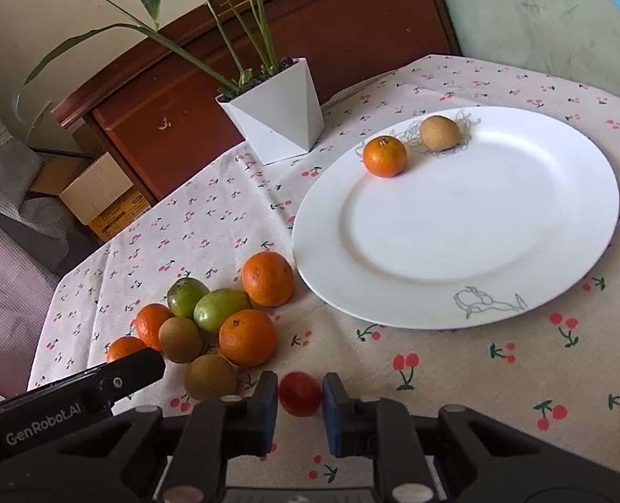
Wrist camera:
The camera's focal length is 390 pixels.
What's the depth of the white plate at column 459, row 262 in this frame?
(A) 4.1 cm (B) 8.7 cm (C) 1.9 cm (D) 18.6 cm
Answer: (D)
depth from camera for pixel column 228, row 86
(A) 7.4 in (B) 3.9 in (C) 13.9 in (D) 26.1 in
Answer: (C)
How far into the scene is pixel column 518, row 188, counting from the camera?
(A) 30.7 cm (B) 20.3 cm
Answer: (B)
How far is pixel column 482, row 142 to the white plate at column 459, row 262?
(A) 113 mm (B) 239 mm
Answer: (A)
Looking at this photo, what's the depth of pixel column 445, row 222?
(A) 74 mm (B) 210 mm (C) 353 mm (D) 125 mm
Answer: (B)
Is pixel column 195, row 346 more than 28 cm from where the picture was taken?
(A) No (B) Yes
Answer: (A)
